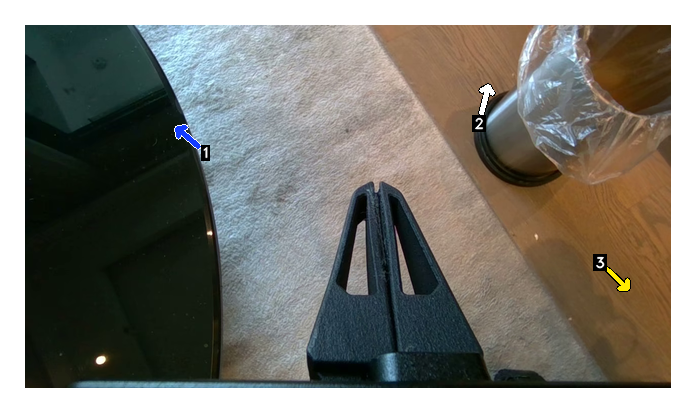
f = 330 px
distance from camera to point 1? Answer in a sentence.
In this image, the depth of point 1 is roughly 261 millimeters.
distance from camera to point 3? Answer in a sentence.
The estimated depth of point 3 from the camera is 710 millimeters.
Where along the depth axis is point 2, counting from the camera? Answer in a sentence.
The z-distance from the camera to point 2 is 797 millimeters.
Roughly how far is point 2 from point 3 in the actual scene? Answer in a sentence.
As the crow flies, point 2 to point 3 is 548 millimeters.
